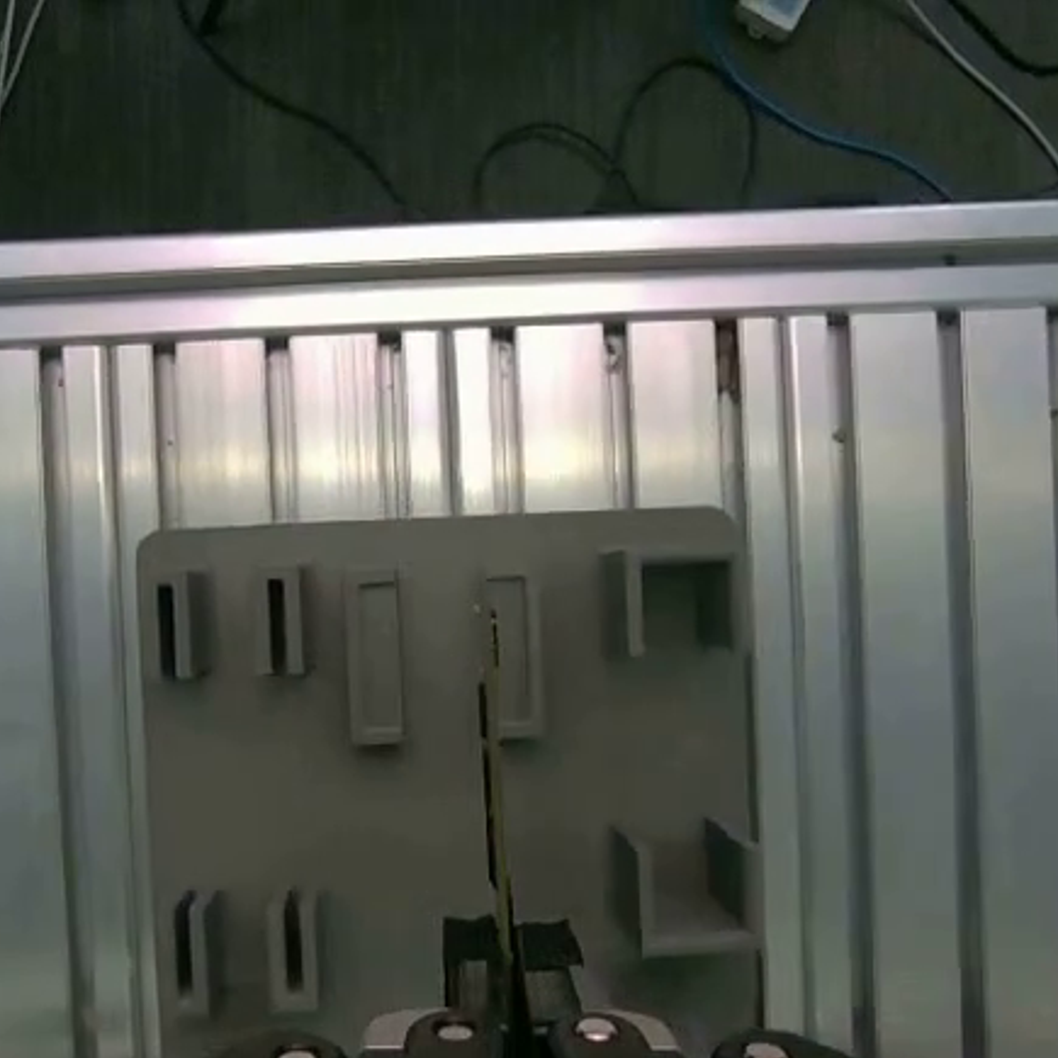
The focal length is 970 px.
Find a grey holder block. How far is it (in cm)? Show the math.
Location: (687, 893)
Edges: (612, 893), (757, 884)
Span in the image = sqrt((757 - 612)^2 + (893 - 884)^2) = 145 px
Actual span ≈ 4.9 cm
Distance = focal length * actual span / span in the image = 970 * 4.9 / 145 = 32.8 cm
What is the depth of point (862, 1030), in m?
0.346
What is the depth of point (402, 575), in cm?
33.1
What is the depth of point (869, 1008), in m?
0.343
